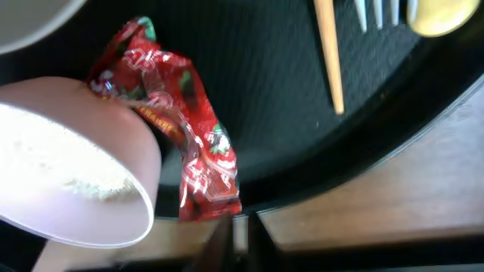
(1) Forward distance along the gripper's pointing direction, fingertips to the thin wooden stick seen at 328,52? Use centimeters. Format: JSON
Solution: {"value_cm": 4.9}
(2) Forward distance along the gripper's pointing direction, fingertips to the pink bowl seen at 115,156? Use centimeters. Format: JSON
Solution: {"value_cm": 2.5}
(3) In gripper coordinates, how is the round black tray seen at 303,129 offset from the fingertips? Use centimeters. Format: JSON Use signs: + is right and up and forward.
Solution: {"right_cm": 3.7, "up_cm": 1.1, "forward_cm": 6.4}
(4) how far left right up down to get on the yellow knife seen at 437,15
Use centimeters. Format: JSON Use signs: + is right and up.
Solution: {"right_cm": 7.5, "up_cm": 7.3}
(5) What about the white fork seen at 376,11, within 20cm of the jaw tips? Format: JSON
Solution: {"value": true}
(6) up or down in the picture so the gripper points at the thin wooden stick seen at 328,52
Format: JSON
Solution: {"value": "up"}
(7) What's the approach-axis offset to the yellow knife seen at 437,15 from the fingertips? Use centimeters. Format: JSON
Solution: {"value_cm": 3.2}
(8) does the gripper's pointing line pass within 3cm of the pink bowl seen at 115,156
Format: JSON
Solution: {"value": false}
